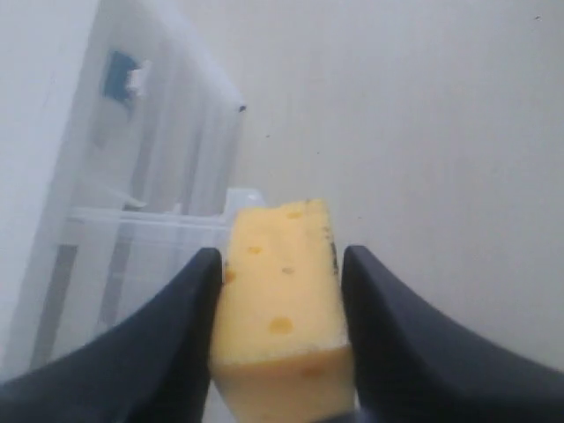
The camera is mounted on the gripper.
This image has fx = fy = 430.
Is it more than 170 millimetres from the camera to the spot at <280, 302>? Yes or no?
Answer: no
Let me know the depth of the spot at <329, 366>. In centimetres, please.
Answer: 9.6 centimetres
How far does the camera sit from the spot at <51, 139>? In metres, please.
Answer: 0.253 metres
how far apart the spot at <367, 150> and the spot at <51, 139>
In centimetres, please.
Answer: 29.2 centimetres
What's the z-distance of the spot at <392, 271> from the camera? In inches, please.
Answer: 15.6 inches
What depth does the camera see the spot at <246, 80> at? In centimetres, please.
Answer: 51.7 centimetres
